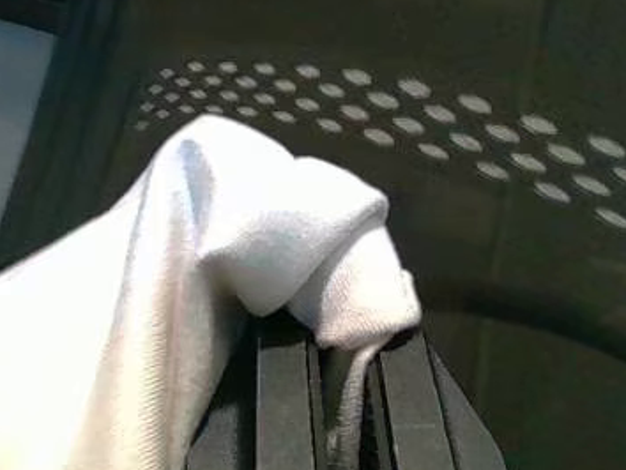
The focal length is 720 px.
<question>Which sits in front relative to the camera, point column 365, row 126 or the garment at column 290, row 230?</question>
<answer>the garment at column 290, row 230</answer>
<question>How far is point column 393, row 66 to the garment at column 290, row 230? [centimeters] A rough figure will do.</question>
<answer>20 centimeters</answer>
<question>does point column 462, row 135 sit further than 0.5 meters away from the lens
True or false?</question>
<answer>false</answer>
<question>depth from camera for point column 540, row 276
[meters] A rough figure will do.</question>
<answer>0.24 meters</answer>
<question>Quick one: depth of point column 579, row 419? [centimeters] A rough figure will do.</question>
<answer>23 centimeters</answer>
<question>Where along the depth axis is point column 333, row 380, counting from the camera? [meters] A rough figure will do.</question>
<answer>0.08 meters</answer>
